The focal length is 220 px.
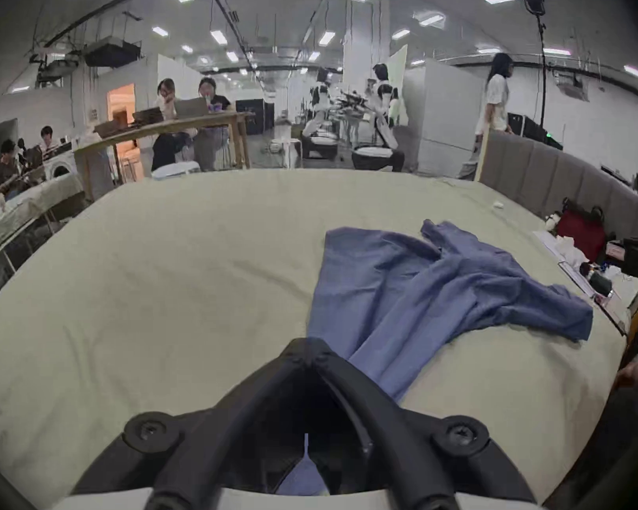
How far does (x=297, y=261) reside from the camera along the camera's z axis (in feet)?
1.241

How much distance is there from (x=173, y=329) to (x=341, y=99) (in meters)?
3.405

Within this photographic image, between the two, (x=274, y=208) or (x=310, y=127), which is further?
(x=310, y=127)

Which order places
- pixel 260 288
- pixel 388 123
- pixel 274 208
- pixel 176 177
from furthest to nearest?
1. pixel 388 123
2. pixel 176 177
3. pixel 274 208
4. pixel 260 288

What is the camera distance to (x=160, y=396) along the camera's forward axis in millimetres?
164

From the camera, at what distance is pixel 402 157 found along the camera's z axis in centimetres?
273.8

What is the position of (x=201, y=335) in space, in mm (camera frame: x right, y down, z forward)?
(-141, 100, 239)

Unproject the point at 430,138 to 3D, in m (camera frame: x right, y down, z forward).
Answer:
(1.622, -1.640, 2.683)

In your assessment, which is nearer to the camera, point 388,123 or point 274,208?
point 274,208

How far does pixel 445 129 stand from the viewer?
258.9 cm

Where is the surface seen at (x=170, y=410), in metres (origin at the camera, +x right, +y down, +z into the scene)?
(-0.144, 0.158, 0.155)

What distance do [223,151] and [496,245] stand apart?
2.467 m

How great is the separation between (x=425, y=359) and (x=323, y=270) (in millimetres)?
199

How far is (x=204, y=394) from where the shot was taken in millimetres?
180

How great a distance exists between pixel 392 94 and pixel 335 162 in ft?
4.552

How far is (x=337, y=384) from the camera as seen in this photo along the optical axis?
0.081 meters

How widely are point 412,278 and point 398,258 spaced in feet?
0.169

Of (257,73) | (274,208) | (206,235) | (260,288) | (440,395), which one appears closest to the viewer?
(440,395)

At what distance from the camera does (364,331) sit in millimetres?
256

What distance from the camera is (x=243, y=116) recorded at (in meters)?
1.389

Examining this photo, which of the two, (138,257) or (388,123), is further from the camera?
(388,123)

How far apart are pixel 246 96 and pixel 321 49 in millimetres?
3171

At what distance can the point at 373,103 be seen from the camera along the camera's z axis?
2320 mm
